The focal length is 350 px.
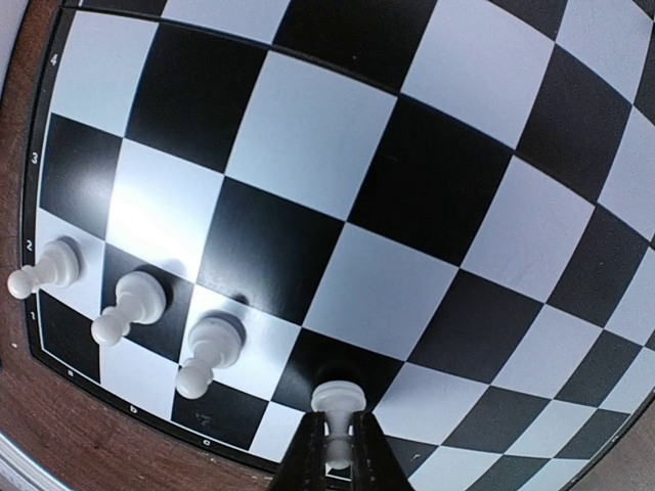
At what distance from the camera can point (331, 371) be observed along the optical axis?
0.317 ft

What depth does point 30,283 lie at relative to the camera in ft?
0.24

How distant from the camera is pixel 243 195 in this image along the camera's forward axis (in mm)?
82

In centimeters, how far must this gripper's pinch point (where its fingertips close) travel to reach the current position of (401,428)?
2.6

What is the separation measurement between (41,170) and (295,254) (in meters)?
0.09

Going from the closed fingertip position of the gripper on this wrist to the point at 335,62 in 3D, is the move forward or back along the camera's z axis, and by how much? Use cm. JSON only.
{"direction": "back", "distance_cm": 2.1}

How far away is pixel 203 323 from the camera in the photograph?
0.09m

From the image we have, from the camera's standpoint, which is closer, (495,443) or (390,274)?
(390,274)

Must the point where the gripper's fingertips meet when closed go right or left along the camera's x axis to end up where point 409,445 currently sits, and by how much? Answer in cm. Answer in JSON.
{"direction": "right", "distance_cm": 2.6}

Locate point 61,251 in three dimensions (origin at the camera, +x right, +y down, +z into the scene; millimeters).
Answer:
(-84, 3, 85)

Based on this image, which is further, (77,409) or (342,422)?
(77,409)

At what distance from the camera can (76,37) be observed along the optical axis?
6.9 cm

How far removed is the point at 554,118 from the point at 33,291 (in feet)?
0.49

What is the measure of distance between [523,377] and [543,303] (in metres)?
0.03

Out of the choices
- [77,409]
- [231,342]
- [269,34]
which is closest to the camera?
[269,34]

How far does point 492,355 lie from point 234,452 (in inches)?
3.90

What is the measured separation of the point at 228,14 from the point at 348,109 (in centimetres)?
3.8

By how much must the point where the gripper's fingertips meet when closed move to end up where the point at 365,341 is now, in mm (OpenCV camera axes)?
(7, -28, 1)

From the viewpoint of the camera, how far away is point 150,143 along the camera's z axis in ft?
0.26

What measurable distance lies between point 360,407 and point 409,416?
0.077 ft

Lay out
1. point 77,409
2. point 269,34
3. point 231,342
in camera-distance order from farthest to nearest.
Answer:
point 77,409, point 231,342, point 269,34

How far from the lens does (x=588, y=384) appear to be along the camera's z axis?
0.10 metres

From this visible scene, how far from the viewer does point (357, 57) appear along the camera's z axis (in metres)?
0.07

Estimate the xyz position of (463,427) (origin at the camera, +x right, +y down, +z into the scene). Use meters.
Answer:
(0.045, 0.064, 0.104)

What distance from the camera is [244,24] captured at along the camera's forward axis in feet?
0.23

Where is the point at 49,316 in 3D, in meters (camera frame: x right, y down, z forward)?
(-0.106, 0.028, 0.098)

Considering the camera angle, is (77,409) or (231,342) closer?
(231,342)
